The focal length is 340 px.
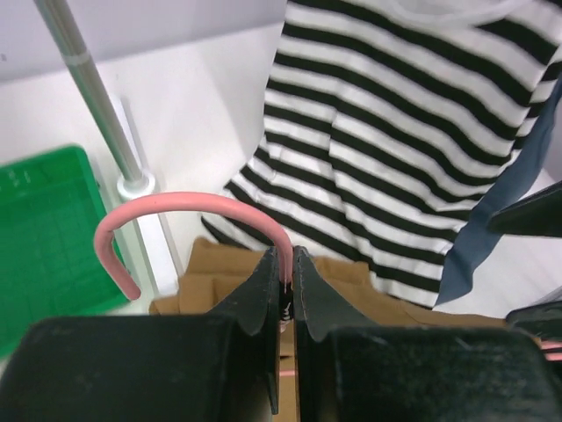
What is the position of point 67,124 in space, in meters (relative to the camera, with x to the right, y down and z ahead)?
(-0.366, -0.146, 0.568)

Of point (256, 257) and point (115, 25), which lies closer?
point (256, 257)

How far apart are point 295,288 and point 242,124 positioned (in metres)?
0.55

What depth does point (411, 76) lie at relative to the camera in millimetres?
416

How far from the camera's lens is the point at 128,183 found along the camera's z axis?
1.596ft

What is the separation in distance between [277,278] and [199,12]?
2.280 ft

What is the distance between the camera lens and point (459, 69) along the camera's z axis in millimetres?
376

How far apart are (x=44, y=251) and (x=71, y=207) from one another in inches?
2.76

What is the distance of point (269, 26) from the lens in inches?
28.98

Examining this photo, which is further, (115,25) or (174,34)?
(174,34)

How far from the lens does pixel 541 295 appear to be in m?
0.54

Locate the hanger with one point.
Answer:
(189, 200)

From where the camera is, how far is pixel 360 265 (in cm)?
46.1

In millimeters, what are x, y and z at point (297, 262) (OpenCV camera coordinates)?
(4, 18, 121)

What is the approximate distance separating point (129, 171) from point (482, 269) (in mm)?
551

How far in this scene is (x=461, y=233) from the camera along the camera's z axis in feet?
1.61

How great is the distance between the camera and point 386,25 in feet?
1.31

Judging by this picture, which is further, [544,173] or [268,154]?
[544,173]
